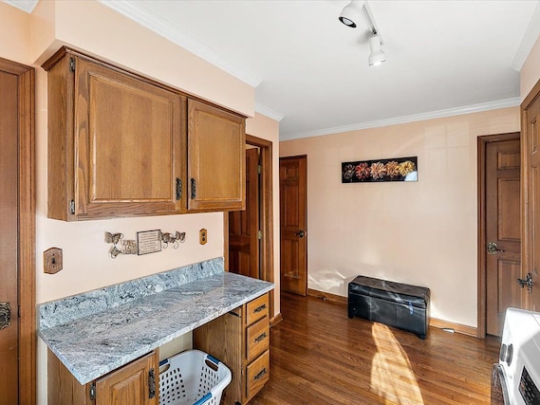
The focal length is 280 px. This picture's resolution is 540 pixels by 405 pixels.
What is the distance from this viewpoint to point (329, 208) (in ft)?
12.7

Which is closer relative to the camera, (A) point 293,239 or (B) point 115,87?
(B) point 115,87

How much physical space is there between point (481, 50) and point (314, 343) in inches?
107

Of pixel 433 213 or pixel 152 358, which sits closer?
pixel 152 358

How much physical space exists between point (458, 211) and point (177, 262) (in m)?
2.89

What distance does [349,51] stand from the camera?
1.82 meters

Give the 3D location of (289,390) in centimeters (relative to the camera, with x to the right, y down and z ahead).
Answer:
(15, 141, 209)

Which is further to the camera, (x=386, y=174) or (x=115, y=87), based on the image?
(x=386, y=174)

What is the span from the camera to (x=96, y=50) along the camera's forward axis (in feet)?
4.19

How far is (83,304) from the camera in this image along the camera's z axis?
148 cm

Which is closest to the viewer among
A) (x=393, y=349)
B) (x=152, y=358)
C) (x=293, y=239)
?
(x=152, y=358)

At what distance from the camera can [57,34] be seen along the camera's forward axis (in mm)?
1155

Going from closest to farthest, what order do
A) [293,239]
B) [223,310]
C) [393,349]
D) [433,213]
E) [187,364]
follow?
[223,310], [187,364], [393,349], [433,213], [293,239]

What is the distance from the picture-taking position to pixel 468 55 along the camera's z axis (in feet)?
6.27

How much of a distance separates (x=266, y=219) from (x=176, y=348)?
5.14ft

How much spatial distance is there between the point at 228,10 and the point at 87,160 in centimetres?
102

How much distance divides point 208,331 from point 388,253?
2401 mm

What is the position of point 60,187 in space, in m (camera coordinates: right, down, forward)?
(-0.98, -0.07, 1.26)

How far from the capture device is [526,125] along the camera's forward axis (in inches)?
75.5

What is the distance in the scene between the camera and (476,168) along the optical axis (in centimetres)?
292

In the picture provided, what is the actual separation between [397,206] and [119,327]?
3097 mm

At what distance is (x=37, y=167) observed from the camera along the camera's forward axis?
1.34 metres

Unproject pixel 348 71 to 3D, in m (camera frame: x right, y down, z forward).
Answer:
(0.59, -0.98, 2.10)
